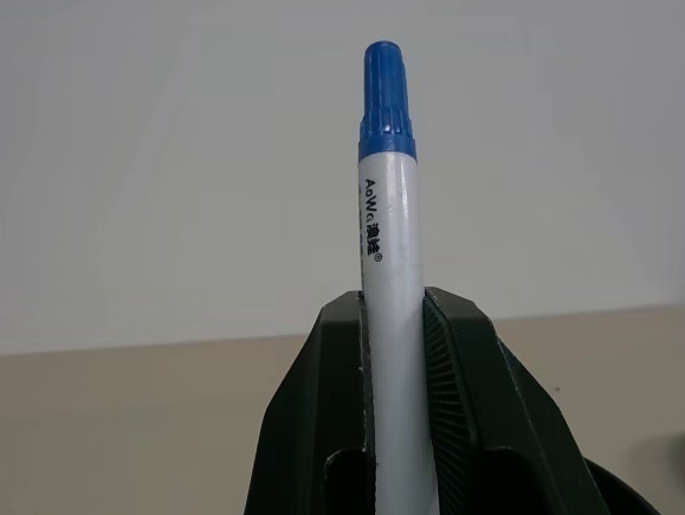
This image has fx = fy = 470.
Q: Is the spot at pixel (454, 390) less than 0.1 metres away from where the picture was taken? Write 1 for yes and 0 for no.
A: 1
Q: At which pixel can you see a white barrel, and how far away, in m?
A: (389, 287), 0.091 metres
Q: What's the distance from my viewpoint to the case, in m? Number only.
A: No case in view
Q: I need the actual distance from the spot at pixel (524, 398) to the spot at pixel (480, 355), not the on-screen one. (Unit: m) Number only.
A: 0.008
